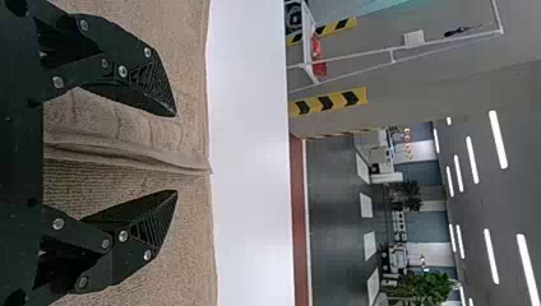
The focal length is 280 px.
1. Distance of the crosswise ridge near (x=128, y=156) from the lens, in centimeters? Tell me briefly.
The crosswise ridge near (x=128, y=156) lies at roughly 20 cm from the camera.
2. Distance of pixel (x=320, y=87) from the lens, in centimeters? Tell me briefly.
Pixel (x=320, y=87) lies at roughly 215 cm from the camera.
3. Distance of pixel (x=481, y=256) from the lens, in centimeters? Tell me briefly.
Pixel (x=481, y=256) lies at roughly 750 cm from the camera.
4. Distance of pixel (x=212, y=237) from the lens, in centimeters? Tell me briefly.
Pixel (x=212, y=237) lies at roughly 27 cm from the camera.
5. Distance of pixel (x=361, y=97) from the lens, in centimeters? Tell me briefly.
Pixel (x=361, y=97) lies at roughly 204 cm from the camera.
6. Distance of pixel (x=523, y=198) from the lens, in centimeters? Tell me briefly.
Pixel (x=523, y=198) lies at roughly 451 cm from the camera.
